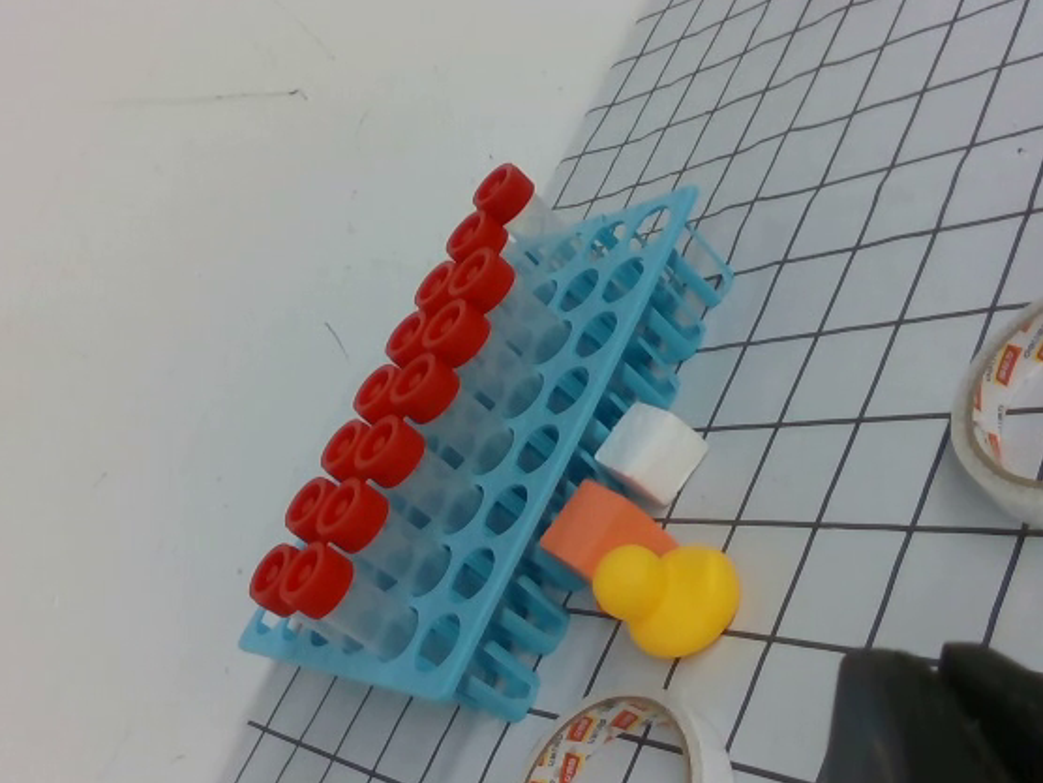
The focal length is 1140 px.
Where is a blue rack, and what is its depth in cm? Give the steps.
Position in the image: (616, 275)
Endpoints: (375, 684), (698, 237)
Apparent size = sqrt((698 - 375)^2 + (684 - 237)^2) = 551 px
Actual size ≈ 27.3 cm
Depth = focal length * actual size / apparent size = 1140 * 27.3 / 551 = 56.5 cm
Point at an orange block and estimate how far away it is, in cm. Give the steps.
Position in the image: (599, 522)
Endpoints: (584, 577), (635, 505)
Apparent size = sqrt((635 - 584)^2 + (577 - 505)^2) = 88 px
Actual size ≈ 3.5 cm
Depth = focal length * actual size / apparent size = 1140 * 3.5 / 88 = 45.3 cm
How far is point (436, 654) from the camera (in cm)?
47.6
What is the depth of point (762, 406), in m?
0.49
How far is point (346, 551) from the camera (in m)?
0.48
